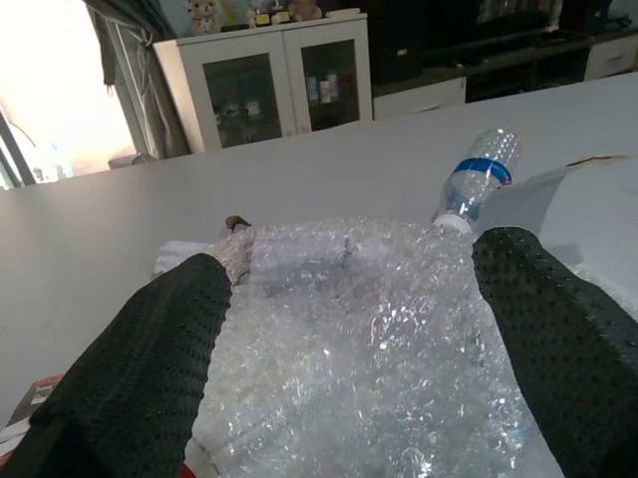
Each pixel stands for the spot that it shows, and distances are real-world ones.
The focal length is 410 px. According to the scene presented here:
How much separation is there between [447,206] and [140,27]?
139.7 centimetres

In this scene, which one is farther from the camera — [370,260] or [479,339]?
[370,260]

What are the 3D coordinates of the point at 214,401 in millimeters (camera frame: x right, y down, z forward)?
(-39, 59, 145)

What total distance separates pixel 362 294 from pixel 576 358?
12.1 centimetres

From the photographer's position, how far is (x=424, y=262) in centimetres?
18.8

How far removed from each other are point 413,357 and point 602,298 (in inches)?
3.75

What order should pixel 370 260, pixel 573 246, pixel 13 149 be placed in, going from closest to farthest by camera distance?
1. pixel 370 260
2. pixel 573 246
3. pixel 13 149

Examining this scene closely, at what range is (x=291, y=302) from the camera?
184 millimetres

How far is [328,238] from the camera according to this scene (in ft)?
0.70

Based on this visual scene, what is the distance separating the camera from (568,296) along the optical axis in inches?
2.64

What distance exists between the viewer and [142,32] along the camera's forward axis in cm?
133.8

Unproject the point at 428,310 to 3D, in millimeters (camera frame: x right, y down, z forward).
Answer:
(44, 30, 167)

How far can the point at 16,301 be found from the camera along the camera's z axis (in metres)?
0.30

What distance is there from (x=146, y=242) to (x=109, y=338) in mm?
333

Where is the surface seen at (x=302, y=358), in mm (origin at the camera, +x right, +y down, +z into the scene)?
(-8, 46, 154)

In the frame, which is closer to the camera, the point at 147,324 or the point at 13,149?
the point at 147,324

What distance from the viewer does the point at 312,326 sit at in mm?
167

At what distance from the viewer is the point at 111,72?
4.508 feet

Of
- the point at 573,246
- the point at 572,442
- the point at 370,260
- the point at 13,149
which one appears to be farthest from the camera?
the point at 13,149

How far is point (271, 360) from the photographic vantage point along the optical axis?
6.12 inches

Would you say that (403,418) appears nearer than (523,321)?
No

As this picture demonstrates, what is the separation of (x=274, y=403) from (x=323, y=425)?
0.73 inches

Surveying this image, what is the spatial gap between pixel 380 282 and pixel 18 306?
277mm
